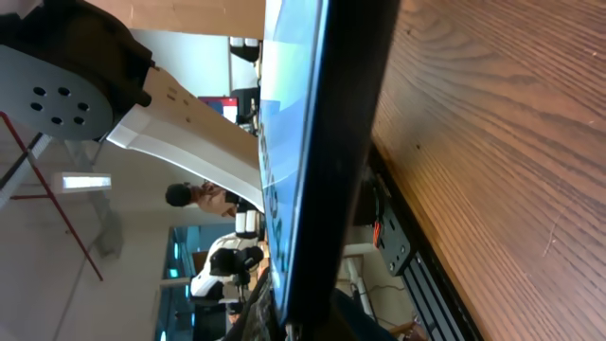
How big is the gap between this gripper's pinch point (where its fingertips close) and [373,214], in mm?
342

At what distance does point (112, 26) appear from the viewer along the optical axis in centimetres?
24.0

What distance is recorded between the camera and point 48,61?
18.8 cm

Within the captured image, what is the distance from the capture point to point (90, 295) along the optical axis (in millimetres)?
4021

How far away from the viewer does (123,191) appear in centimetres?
445.5

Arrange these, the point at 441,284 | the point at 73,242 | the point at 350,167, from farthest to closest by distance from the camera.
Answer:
1. the point at 73,242
2. the point at 441,284
3. the point at 350,167

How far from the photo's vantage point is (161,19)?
2.594 feet

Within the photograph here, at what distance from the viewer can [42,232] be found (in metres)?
3.759

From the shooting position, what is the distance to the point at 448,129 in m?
0.321

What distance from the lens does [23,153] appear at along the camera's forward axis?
3.268m

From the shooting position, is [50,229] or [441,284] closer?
[441,284]

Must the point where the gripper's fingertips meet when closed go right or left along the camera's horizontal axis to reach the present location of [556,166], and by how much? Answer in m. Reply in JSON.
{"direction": "right", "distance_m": 0.180}

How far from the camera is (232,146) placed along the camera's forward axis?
0.963ft

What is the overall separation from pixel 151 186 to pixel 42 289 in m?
1.688

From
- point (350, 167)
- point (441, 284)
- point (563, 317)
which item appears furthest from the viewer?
point (441, 284)

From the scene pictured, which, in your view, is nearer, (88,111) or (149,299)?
(88,111)

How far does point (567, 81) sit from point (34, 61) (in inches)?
13.53

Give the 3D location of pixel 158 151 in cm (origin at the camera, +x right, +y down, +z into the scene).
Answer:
(-12.5, -1.6, 26.9)

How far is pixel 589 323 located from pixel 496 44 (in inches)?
8.50

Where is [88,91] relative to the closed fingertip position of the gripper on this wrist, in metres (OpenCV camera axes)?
(-0.142, -0.087, 0.110)

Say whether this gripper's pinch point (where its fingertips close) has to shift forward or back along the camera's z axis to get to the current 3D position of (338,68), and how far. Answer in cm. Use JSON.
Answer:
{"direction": "back", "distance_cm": 5.7}

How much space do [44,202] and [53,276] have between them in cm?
94.3

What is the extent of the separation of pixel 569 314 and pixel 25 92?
0.392 metres

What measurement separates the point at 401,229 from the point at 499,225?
126mm

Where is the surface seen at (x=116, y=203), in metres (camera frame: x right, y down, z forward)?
(-2.723, 0.506, 4.537)

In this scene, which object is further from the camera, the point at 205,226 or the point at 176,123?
the point at 205,226

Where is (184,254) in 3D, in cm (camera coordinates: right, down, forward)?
(-175.8, 129.2, 464.3)
